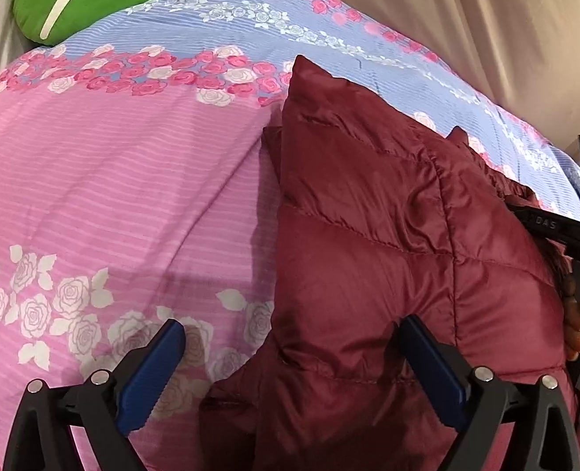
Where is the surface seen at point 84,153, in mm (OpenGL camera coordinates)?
(-152, 62, -152)

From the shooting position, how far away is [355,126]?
0.480 feet

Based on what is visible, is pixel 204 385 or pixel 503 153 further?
pixel 503 153

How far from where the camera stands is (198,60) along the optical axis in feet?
0.85

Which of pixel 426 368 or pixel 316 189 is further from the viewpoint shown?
pixel 316 189

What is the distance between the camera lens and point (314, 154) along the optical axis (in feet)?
0.43

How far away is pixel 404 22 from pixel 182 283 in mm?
609

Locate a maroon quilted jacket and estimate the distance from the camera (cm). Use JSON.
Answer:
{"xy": [379, 262], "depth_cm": 11.6}

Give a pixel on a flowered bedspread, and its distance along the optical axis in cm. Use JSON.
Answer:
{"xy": [92, 197], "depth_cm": 13.5}

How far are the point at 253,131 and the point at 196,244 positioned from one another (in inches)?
4.57

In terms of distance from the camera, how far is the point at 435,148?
0.509 ft

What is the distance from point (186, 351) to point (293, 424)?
5.9 centimetres

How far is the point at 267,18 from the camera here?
33.6 cm

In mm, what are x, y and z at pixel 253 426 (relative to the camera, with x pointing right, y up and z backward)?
(-15, -77, -89)

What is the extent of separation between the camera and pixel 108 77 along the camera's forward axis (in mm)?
214

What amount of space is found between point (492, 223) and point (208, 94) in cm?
25.8

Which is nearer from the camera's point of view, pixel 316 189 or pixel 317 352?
pixel 317 352

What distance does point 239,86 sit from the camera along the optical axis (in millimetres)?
246

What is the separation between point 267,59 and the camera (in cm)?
29.0
